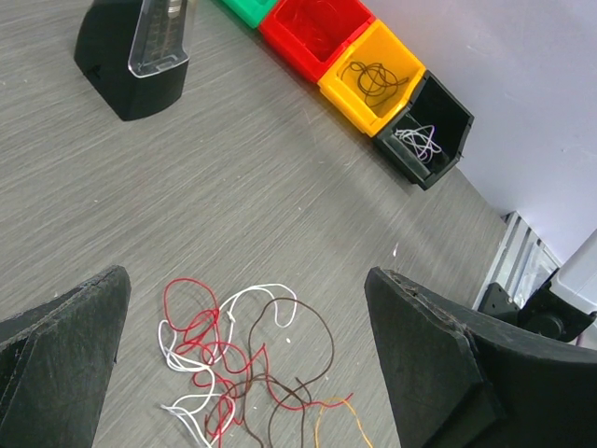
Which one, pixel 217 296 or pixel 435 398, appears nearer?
pixel 435 398

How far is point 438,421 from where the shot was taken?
9.7 centimetres

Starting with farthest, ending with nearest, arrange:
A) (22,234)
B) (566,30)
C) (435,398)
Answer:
1. (566,30)
2. (22,234)
3. (435,398)

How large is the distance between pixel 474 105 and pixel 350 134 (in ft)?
0.901

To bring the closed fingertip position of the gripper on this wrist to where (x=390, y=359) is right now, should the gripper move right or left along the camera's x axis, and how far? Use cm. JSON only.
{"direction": "right", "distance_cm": 4.5}

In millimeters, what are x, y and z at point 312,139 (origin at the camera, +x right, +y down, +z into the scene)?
(19, -126, 606)

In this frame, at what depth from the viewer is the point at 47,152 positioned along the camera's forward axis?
38.8 centimetres

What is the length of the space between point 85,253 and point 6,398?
33.8 centimetres

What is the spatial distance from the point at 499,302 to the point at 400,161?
27.4 centimetres

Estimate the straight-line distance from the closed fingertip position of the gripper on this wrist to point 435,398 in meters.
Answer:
0.074

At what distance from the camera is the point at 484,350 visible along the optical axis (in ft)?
0.260

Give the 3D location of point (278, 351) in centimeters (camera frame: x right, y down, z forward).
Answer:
(-2.3, 13.9, 44.0)

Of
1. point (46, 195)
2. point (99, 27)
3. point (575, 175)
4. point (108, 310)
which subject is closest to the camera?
point (108, 310)

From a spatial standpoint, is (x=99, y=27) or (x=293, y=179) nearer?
(x=99, y=27)

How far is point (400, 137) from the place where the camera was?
0.684 meters

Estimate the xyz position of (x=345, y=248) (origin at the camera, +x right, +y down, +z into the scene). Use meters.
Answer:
(0.062, 0.034, 0.555)

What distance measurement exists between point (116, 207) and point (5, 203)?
99 millimetres

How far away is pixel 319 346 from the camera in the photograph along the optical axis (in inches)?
18.51

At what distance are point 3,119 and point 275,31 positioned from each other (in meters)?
0.390

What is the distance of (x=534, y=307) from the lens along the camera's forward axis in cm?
54.2

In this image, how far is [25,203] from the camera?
1.175 ft

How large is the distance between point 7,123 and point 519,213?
0.863 meters

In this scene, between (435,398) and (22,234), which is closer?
(435,398)

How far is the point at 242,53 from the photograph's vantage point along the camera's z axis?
1.972ft

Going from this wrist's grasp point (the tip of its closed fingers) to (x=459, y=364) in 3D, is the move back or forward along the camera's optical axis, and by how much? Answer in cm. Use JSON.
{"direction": "back", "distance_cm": 6.1}

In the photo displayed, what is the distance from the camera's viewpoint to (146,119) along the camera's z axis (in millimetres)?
467

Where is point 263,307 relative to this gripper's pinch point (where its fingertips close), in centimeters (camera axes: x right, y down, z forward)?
(-2.3, 7.5, 30.3)
